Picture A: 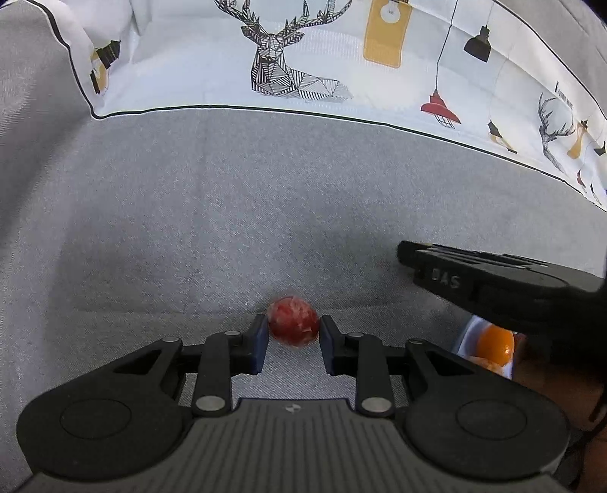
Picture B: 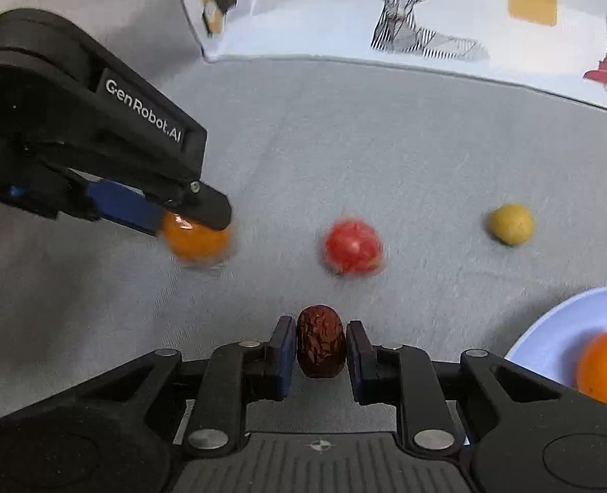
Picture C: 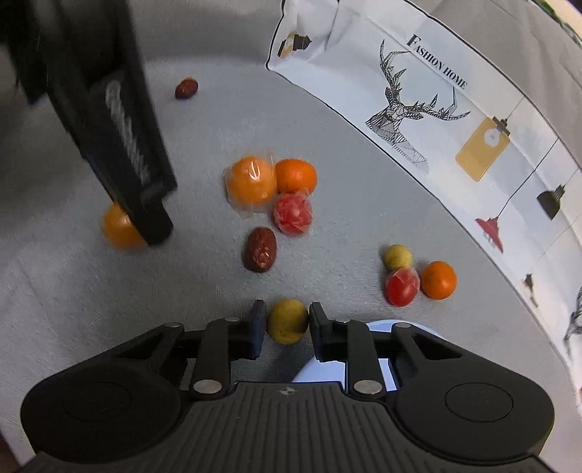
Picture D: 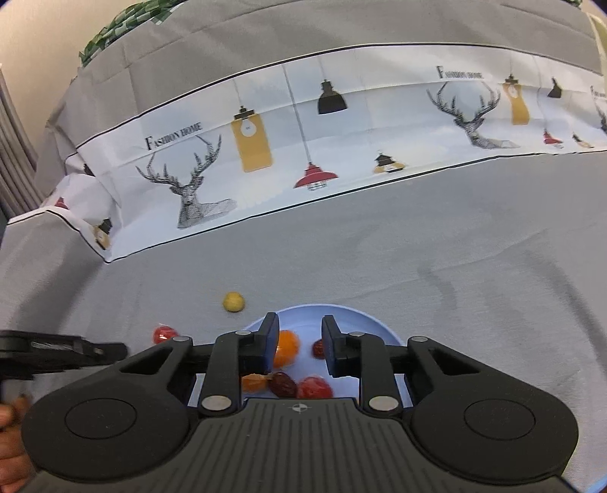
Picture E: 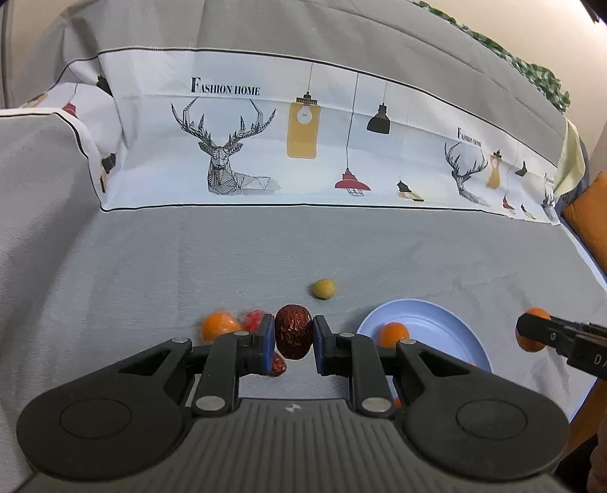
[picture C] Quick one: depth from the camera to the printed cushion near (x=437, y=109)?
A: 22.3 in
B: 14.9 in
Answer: B
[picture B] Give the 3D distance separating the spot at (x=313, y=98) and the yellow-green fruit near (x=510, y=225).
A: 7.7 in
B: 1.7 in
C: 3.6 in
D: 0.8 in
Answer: A
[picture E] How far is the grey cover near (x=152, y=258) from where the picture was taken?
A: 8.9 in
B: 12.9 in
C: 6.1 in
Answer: B
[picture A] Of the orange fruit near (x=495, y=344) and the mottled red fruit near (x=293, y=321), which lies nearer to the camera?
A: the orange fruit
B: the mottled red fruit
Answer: B
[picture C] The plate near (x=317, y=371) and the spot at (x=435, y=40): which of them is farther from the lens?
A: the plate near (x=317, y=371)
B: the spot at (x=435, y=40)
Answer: B
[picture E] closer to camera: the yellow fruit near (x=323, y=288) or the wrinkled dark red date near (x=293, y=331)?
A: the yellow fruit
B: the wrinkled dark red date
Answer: B
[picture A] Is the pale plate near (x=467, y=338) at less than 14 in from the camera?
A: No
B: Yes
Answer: B
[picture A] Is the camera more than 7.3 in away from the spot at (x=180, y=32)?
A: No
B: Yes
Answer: B
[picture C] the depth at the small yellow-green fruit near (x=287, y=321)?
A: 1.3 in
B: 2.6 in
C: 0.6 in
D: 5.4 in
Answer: D
